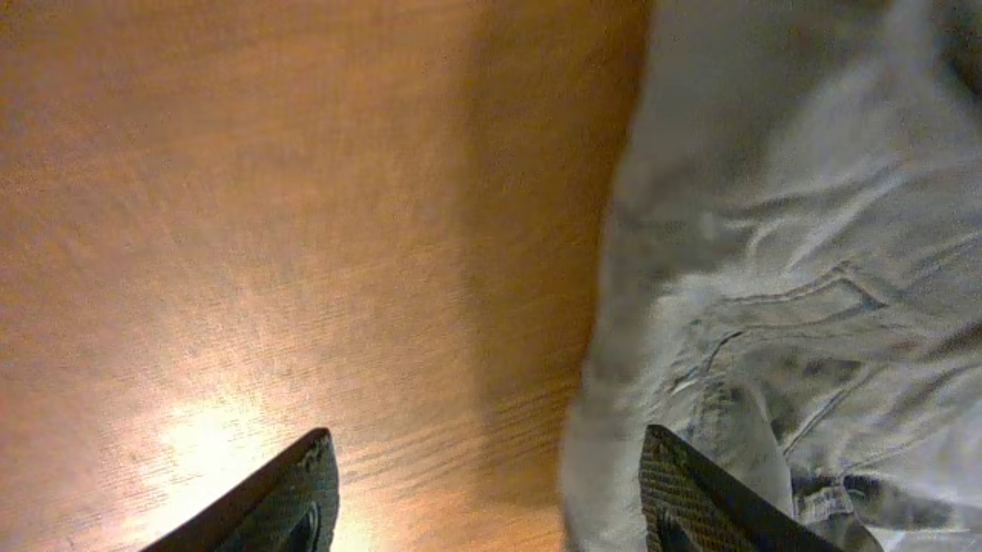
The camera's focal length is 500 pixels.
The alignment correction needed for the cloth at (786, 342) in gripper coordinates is 5.4 inches to the right and 2.2 inches down.
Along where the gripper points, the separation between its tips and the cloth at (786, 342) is 4.8 inches.
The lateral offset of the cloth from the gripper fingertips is 5.4 inches to the right.
